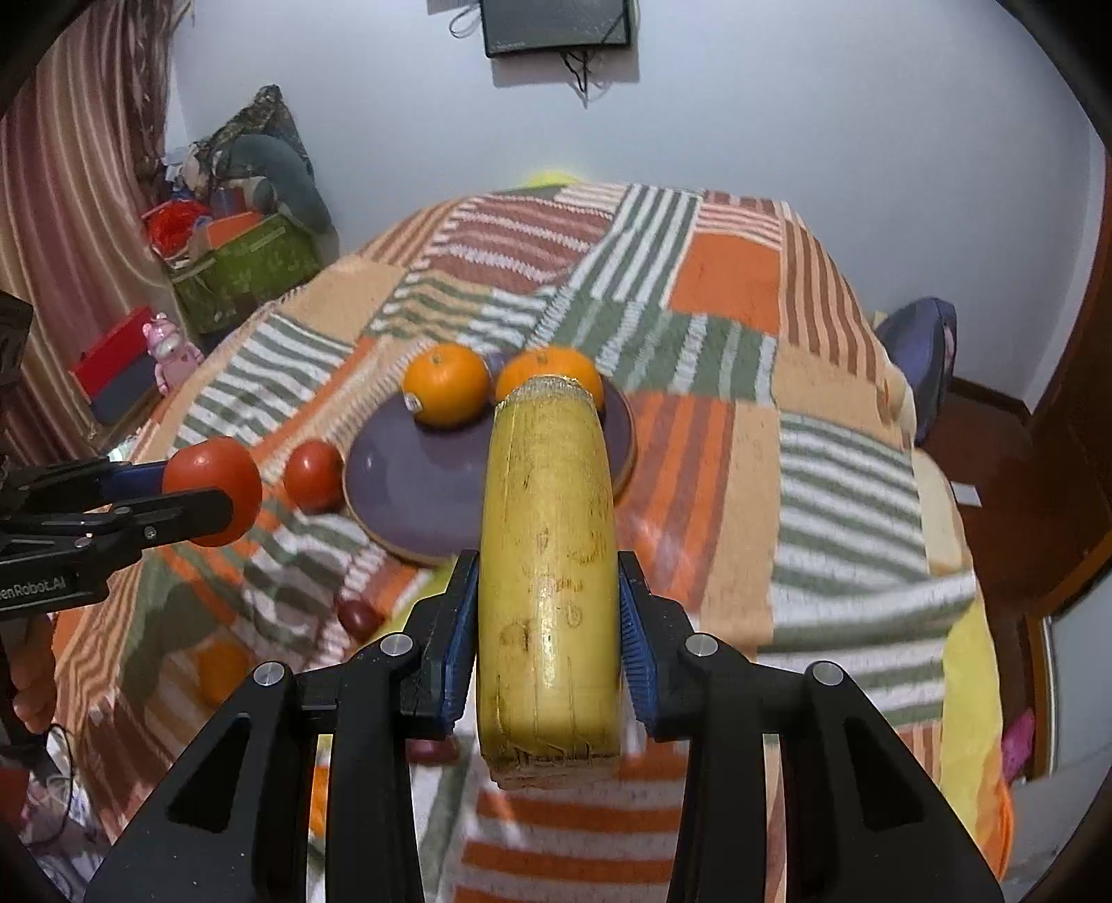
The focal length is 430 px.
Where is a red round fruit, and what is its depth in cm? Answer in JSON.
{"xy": [314, 468], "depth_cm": 24.5}
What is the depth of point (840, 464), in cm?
24.1
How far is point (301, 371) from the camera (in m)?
0.374
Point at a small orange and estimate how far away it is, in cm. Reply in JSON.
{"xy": [445, 383], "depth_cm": 27.9}
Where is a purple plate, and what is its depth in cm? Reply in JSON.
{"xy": [415, 484], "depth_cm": 26.8}
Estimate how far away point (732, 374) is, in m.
0.344
